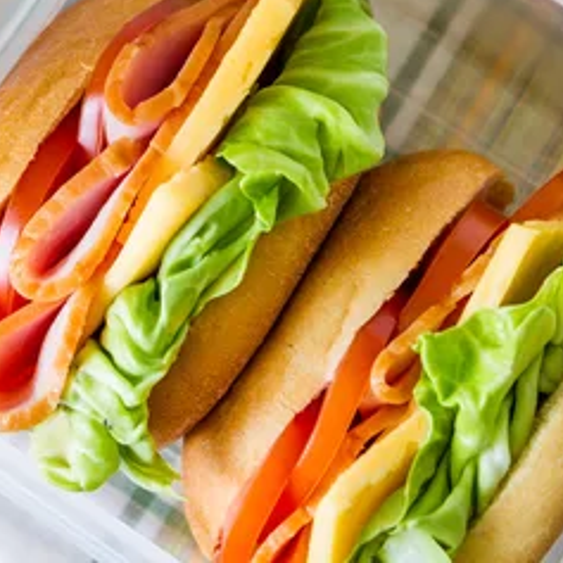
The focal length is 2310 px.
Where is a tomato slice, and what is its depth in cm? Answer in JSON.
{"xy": [343, 402], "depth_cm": 46.8}
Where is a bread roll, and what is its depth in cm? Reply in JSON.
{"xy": [331, 317], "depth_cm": 47.6}
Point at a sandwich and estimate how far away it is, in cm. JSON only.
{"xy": [143, 188], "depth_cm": 46.5}
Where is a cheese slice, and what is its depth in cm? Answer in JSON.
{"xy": [248, 55], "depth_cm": 46.4}
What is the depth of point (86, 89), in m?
0.47
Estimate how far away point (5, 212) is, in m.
0.47
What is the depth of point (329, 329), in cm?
47.5
